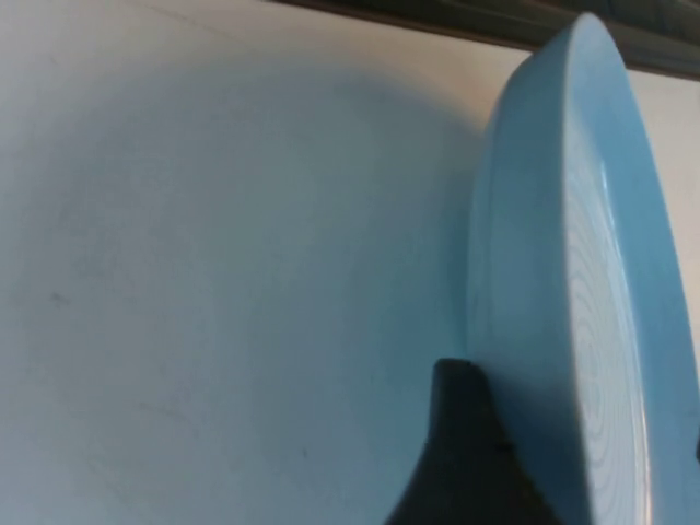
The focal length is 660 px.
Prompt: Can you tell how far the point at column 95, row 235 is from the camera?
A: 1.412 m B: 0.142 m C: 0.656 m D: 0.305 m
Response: B

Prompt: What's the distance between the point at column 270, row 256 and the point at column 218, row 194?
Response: 0.020 m

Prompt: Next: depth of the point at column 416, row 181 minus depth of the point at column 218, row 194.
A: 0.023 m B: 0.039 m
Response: B

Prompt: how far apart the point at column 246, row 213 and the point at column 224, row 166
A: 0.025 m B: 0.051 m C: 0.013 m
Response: C

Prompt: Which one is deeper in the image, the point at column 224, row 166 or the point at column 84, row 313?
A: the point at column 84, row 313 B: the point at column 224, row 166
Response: B

